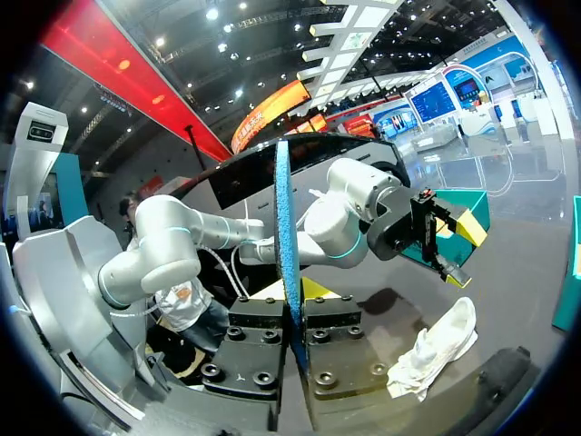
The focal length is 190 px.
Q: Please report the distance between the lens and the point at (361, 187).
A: 13.1 in
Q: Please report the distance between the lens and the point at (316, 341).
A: 2.7 in
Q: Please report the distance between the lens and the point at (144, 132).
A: 182.3 in
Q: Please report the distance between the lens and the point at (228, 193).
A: 103.0 in
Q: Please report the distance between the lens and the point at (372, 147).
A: 107.8 in
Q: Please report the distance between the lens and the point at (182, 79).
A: 153.9 in
